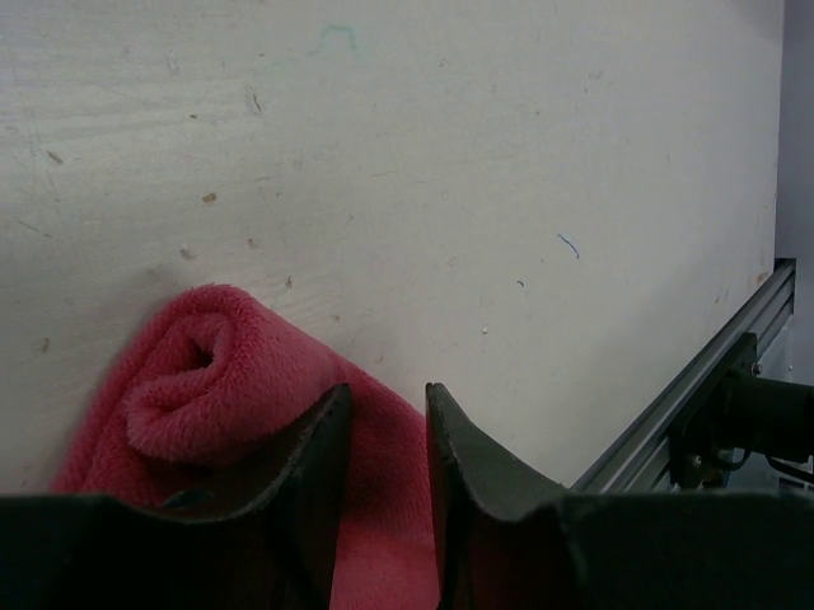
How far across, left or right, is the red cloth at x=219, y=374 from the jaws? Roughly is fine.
Probably 36 mm to the left.

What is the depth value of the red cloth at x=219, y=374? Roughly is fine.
112 mm, roughly.

